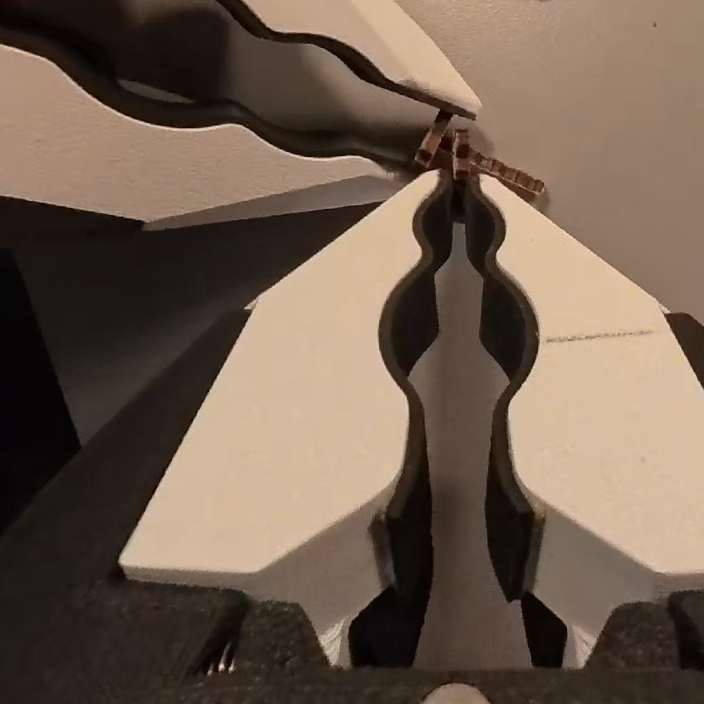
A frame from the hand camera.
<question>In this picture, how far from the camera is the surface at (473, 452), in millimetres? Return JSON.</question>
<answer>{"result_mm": 165}</answer>
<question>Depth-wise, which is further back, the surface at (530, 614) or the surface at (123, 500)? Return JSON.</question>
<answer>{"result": "surface at (530, 614)"}</answer>
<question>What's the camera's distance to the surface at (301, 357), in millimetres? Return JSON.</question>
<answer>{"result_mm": 92}</answer>
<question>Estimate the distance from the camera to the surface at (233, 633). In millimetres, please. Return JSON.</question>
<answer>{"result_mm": 67}</answer>
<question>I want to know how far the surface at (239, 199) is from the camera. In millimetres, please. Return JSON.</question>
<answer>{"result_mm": 135}</answer>
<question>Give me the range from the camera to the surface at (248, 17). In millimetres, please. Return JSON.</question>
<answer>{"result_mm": 119}</answer>
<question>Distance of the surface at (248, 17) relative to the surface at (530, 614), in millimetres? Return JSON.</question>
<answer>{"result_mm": 137}</answer>
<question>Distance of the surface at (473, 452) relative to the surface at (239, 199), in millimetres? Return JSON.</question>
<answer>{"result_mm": 77}</answer>
